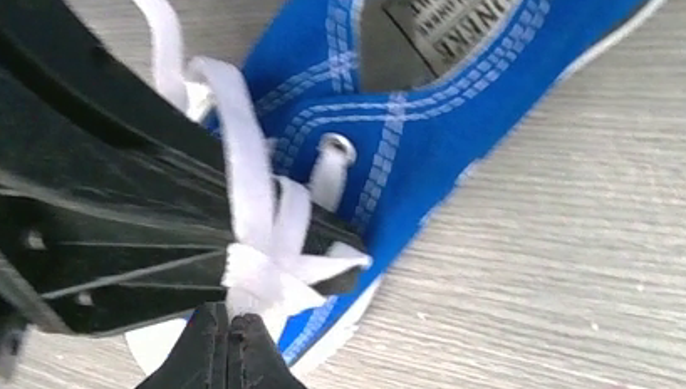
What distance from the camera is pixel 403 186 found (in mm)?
185

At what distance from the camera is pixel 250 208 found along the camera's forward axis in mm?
165

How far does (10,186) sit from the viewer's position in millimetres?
134

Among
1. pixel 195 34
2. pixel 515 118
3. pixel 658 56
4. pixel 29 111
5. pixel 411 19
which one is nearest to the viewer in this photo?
pixel 29 111

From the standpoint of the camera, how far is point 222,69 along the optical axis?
0.189 metres

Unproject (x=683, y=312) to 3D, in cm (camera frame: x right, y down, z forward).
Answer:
(9.6, 3.4, 21.9)

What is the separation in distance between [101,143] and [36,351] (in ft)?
0.946

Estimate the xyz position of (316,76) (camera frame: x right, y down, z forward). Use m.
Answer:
(-0.007, -0.030, 0.187)

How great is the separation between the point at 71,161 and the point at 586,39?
0.111 metres

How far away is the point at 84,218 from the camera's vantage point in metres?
0.168

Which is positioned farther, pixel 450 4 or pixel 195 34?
pixel 195 34

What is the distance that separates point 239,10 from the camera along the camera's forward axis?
0.250 metres

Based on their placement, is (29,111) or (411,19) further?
(411,19)

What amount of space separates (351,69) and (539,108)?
64 millimetres

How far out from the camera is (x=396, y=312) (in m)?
0.265

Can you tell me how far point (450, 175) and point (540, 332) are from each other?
0.089m

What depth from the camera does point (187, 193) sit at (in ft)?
0.530

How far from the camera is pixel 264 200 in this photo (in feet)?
0.548

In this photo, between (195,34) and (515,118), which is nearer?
(515,118)

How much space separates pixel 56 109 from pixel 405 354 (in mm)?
165

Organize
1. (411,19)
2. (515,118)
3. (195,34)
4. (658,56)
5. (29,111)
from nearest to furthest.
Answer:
(29,111) < (515,118) < (658,56) < (411,19) < (195,34)

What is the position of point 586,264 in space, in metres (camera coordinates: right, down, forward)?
(0.071, 0.021, 0.227)

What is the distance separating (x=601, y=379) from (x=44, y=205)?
0.177 meters
